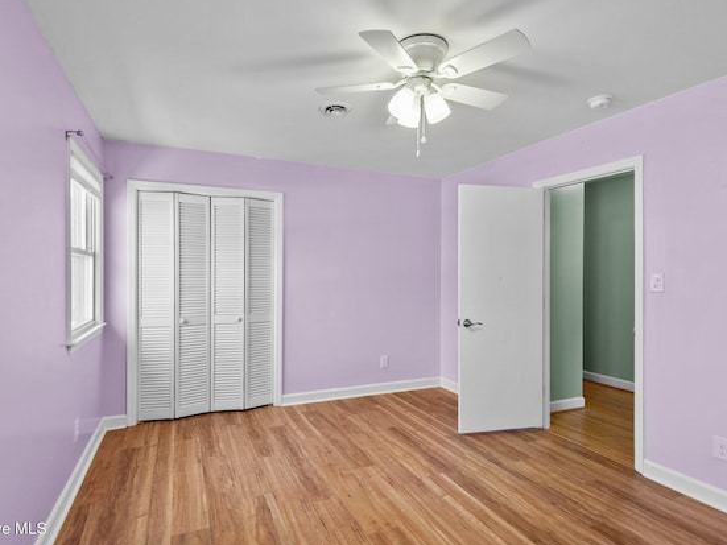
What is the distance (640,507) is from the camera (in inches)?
90.1

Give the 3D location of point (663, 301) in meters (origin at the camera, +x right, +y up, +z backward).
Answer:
(1.86, -0.18, -2.58)

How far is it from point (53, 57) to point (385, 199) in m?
3.06

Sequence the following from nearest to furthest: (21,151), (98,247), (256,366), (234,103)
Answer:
(21,151)
(234,103)
(98,247)
(256,366)

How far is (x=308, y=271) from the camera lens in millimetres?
4008

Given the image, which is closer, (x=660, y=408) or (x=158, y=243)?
(x=660, y=408)

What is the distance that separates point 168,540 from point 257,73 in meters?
2.44

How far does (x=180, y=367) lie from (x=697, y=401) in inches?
146

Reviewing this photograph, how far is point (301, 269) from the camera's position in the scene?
398 cm

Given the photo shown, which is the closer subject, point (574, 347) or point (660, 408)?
point (660, 408)

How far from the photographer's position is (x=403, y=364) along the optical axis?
449 cm

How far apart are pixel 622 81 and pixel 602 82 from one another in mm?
104

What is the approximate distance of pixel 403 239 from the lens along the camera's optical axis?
14.8 ft

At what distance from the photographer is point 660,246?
2.59m

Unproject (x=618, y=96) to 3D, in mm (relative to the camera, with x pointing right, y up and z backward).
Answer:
(1559, 1078, -2535)

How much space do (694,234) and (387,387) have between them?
297 cm

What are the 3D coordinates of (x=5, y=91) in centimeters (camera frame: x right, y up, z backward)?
(-130, 66, -141)

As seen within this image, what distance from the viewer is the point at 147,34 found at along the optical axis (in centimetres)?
181

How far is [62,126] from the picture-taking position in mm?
2104

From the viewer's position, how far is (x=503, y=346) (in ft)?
11.1

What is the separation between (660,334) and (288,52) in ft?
9.01

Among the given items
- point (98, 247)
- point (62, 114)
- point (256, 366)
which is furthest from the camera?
point (256, 366)

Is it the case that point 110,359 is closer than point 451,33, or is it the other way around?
point 451,33
